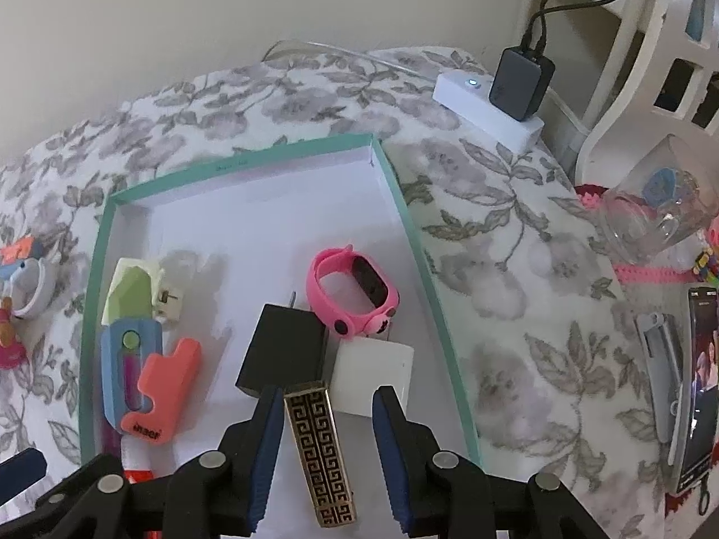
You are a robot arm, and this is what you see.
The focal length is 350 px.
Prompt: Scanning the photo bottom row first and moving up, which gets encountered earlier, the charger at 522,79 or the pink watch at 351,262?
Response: the pink watch

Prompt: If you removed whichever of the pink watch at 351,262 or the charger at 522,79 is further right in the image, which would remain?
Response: the pink watch

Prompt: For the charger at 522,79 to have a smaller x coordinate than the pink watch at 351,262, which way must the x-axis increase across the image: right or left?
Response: left

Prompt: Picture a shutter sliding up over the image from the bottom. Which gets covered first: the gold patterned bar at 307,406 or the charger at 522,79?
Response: the gold patterned bar

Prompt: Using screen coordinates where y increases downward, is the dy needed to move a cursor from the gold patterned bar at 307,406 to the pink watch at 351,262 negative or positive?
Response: negative

